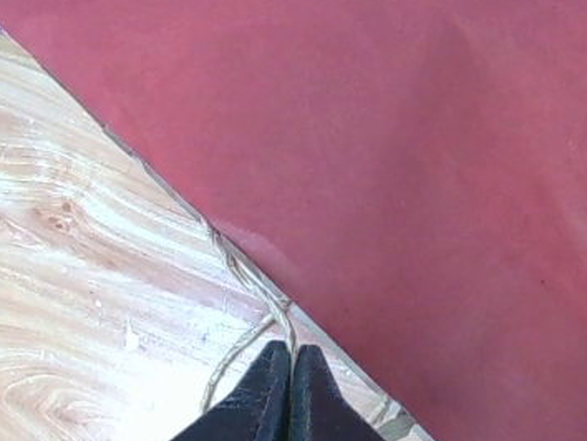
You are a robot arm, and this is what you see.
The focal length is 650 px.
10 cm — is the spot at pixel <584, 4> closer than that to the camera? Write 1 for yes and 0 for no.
0
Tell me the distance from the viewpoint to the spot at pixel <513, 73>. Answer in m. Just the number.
0.167
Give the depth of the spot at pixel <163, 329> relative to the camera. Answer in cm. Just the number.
35.0
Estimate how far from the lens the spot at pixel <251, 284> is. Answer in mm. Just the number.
344
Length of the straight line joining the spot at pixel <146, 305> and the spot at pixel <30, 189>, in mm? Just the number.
99
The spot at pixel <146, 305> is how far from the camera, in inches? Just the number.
13.9
